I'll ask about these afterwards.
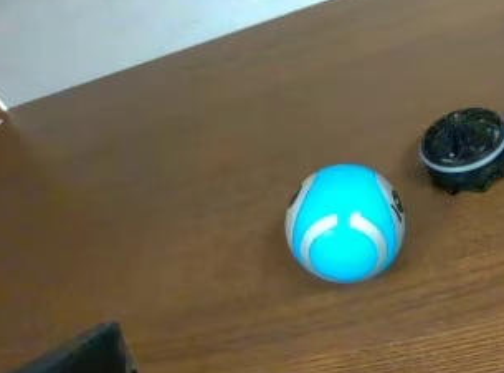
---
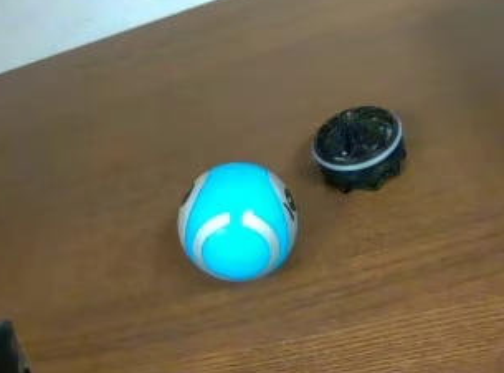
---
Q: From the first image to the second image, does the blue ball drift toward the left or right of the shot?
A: left
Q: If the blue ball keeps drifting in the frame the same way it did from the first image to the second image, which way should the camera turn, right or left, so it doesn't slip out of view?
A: left
